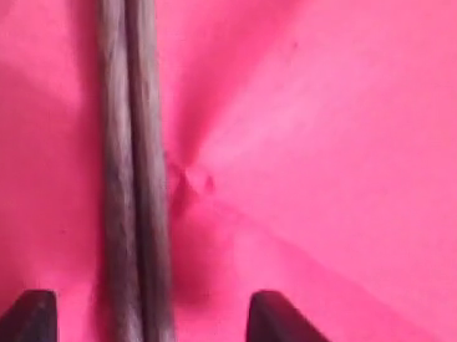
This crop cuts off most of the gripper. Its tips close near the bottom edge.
The separation between the fingertips and the red cloth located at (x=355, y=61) measures 0.069 metres.
